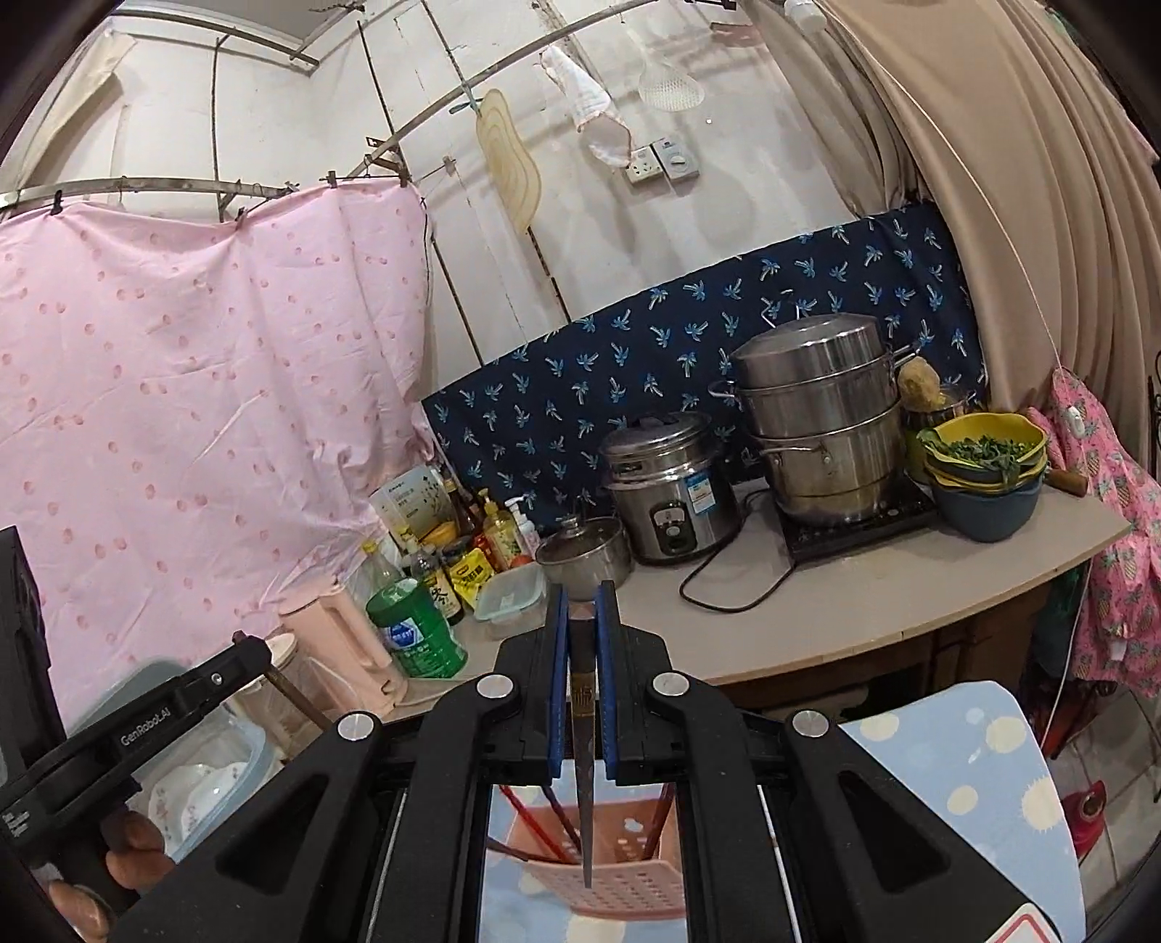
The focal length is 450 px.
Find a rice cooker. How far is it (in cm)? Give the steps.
Pixel: (667, 482)
Endpoints: (614, 502), (723, 472)
Apparent size = sqrt((723 - 614)^2 + (502 - 472)^2) = 113 px
Actual size ≈ 22.1 cm
Depth = focal length * actual size / apparent size = 450 * 22.1 / 113 = 88.0 cm
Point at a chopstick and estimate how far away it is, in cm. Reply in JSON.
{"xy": [526, 817], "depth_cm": 31.9}
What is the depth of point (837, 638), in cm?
51.0
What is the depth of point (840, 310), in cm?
85.5
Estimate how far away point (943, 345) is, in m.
0.71
